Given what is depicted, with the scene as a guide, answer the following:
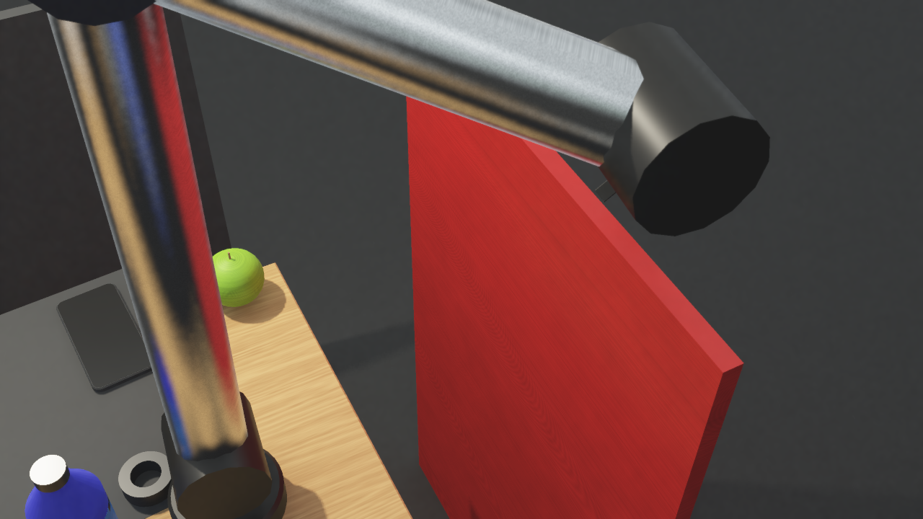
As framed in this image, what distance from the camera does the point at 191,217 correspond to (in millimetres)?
734

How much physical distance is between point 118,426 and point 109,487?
7.7 centimetres

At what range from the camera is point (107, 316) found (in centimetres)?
121.4

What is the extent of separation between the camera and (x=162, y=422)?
984mm

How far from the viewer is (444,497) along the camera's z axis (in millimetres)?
1728

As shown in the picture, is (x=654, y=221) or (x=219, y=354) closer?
(x=654, y=221)

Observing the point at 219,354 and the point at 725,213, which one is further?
the point at 219,354

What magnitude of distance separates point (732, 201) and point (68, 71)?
0.417m

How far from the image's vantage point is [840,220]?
7.439ft

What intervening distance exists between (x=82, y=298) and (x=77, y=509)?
400 mm

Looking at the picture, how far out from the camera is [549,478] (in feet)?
3.994

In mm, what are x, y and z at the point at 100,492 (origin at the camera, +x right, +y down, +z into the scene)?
(-327, 211, 919)

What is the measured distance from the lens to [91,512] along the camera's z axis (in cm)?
90.5

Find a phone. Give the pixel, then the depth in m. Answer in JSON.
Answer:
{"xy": [104, 336], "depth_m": 1.193}

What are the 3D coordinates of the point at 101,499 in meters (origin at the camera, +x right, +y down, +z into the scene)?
(-0.325, 0.217, 0.916)

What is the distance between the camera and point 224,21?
578 millimetres

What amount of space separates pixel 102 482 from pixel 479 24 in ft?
2.394

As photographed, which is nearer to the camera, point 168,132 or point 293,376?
point 168,132
